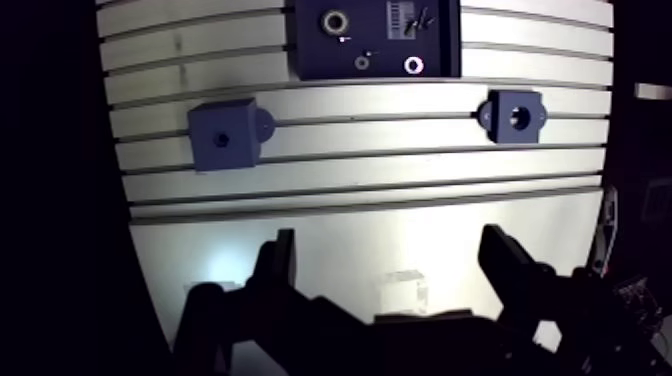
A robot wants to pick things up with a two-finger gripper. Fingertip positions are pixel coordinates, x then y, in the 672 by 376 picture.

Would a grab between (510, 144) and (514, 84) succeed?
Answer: Yes

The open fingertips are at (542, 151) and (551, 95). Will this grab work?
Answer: No

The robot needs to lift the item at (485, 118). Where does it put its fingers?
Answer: [[485, 143], [495, 83]]

